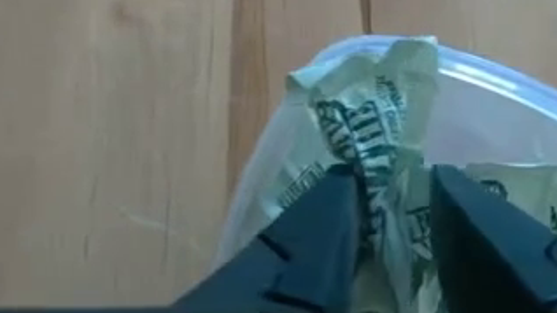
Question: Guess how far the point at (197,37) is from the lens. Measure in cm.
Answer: 18.3 centimetres.

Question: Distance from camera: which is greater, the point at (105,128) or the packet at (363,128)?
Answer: The more distant is the point at (105,128).

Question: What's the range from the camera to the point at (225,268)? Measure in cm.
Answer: I'd estimate 7.0 centimetres.

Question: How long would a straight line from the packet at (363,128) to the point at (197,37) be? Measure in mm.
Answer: It's about 91 millimetres.

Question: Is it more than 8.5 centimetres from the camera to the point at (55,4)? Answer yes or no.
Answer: Yes.

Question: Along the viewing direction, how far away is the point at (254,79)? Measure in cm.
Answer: I'd estimate 17.9 centimetres.

